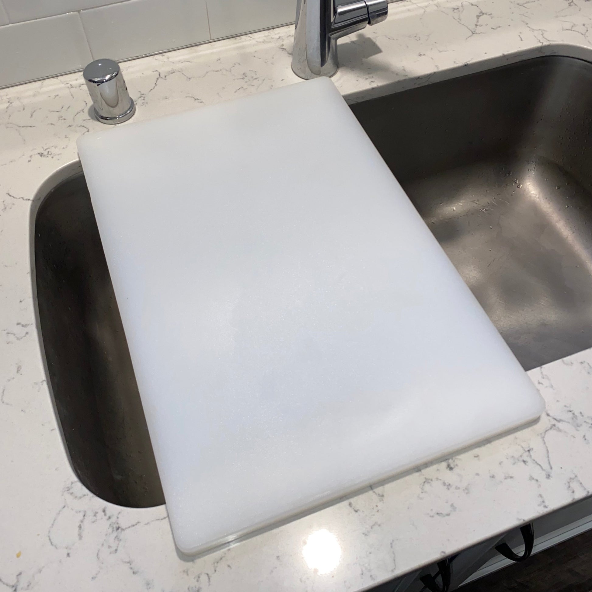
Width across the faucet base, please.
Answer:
My estimate is 5.9cm.
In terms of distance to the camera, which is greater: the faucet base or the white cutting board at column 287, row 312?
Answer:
The faucet base is further.
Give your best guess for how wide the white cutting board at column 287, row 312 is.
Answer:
Approximately 41.5cm.
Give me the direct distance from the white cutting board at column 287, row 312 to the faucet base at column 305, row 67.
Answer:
Straight line: 37.2cm.
